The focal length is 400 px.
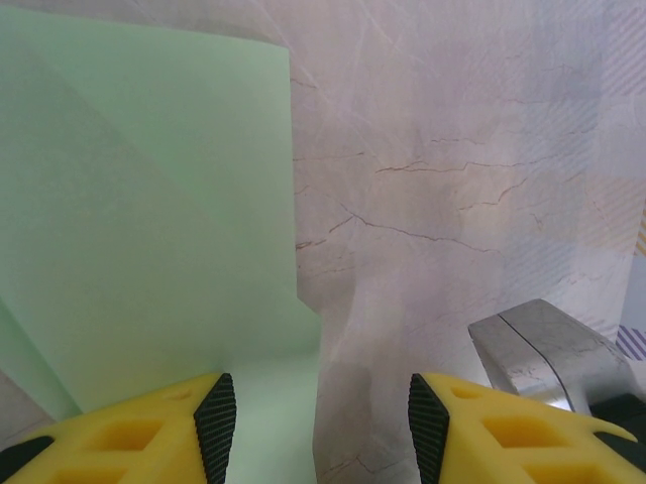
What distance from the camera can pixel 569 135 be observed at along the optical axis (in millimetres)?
215

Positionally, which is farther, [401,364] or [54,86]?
[401,364]

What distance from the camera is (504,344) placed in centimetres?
10.3

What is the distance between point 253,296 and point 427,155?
0.076 meters

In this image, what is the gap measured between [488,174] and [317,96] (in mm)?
96

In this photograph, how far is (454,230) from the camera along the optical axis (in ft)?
0.501

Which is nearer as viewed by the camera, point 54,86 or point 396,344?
point 54,86

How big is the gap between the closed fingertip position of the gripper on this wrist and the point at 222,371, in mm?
24

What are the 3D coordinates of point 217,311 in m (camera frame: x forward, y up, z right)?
(0.089, -0.015, -0.022)

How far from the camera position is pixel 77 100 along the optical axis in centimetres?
6.5

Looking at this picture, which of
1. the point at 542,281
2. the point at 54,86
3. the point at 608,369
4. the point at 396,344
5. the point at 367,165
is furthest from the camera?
the point at 542,281

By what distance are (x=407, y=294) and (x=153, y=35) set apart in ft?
0.352

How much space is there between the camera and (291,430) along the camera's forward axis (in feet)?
0.373

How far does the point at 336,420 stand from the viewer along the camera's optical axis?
127 millimetres

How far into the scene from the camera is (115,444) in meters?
0.069

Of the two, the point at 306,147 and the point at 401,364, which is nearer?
the point at 306,147

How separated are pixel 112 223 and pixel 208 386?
3.7cm

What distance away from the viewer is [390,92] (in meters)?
0.114

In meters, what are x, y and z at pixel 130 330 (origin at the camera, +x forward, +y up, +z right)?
(0.078, -0.017, -0.037)

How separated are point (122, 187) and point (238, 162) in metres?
0.025

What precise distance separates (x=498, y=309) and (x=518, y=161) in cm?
7.1

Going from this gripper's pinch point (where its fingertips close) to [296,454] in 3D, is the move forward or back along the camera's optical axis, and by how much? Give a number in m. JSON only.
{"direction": "forward", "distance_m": 0.025}

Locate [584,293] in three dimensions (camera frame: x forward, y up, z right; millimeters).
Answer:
(299, -39, 204)

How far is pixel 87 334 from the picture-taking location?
73 mm

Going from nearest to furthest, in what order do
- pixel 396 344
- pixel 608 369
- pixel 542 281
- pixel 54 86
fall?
pixel 54 86, pixel 608 369, pixel 396 344, pixel 542 281

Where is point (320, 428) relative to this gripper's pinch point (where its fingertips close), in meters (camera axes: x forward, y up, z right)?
(0.029, -0.022, 0.000)

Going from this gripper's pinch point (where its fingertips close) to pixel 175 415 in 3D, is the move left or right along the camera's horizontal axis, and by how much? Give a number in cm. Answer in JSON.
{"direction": "left", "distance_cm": 2.6}
